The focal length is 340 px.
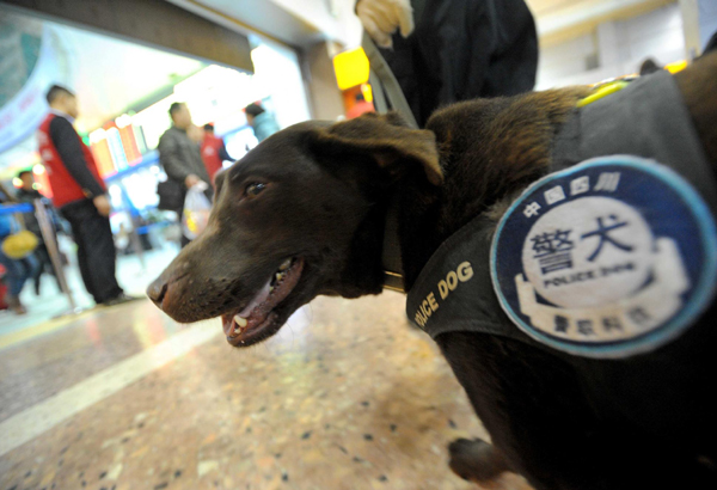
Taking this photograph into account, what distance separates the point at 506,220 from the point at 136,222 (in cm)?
954

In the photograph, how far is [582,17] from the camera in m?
11.3

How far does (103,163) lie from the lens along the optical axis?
10.4 metres

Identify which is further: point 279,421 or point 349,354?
point 349,354

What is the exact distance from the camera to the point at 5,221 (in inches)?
161

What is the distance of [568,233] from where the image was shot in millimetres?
460

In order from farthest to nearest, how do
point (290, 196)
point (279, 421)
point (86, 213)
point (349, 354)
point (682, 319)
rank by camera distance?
1. point (86, 213)
2. point (349, 354)
3. point (279, 421)
4. point (290, 196)
5. point (682, 319)

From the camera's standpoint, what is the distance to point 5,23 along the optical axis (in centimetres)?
404

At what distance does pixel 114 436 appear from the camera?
4.33ft

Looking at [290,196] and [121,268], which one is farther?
[121,268]

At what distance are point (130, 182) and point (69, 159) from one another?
307 inches

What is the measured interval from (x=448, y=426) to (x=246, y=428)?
696mm

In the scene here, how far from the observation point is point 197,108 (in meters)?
7.64

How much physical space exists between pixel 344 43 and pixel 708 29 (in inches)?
212

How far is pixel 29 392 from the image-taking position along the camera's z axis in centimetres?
193

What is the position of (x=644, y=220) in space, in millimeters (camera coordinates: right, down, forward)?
(341, -29, 409)

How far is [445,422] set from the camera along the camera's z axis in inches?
41.8

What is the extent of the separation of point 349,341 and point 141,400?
0.98m

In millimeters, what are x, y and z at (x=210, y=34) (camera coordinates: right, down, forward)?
(-2126, -3038, 4945)

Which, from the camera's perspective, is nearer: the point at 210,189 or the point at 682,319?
the point at 682,319

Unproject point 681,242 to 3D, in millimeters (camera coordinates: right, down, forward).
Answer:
(365, -3, 388)

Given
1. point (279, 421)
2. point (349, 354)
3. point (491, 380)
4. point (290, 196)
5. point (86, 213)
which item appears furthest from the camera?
point (86, 213)

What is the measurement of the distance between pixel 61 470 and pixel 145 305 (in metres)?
2.72
